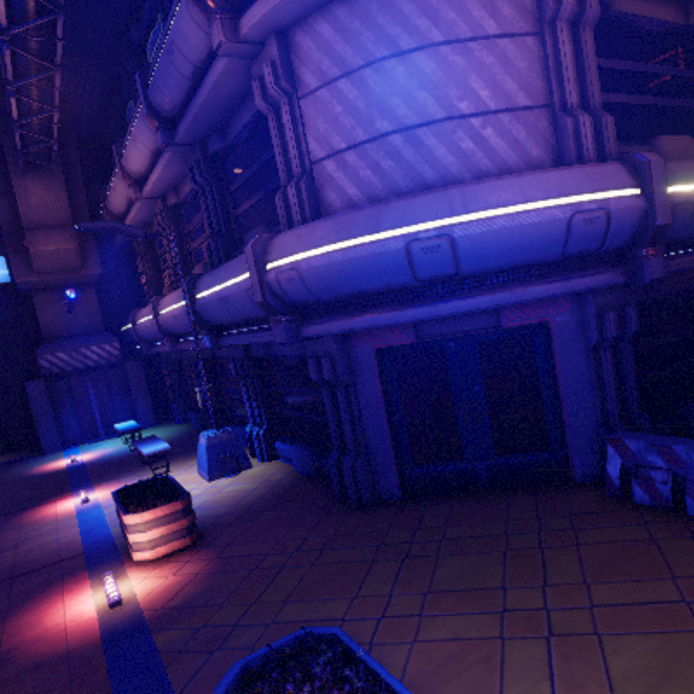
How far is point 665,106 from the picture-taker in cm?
952

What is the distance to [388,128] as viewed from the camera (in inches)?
316

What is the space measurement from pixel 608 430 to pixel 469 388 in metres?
2.21

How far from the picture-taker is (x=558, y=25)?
769 centimetres

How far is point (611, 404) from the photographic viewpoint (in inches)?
319

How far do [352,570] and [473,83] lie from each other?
6838mm

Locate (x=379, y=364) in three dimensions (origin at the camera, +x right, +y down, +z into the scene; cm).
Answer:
(59, 30, 921)

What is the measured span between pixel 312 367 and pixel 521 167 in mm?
4735

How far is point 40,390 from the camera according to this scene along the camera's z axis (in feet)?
72.2

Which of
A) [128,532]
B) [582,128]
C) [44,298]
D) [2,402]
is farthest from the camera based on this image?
[2,402]

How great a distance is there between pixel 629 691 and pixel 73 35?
20.8 meters

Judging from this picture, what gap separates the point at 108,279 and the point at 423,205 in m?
22.8

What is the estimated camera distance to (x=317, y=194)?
9.05m

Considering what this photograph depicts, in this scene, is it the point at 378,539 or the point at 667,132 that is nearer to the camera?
the point at 378,539

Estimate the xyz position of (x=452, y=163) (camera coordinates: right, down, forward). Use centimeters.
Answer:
(152, -258, 779)

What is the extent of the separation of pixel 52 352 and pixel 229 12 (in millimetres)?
17632

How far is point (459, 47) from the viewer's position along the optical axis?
768cm

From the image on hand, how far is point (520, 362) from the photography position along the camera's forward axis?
28.0ft

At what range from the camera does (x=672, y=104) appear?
9.54 metres

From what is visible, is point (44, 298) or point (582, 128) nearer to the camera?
point (582, 128)

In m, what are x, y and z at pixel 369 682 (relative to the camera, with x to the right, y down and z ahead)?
(0.18, 2.42, 3.91)

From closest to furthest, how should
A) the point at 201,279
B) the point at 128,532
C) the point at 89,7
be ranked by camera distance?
1. the point at 128,532
2. the point at 201,279
3. the point at 89,7

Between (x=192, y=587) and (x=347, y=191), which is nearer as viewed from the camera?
(x=192, y=587)
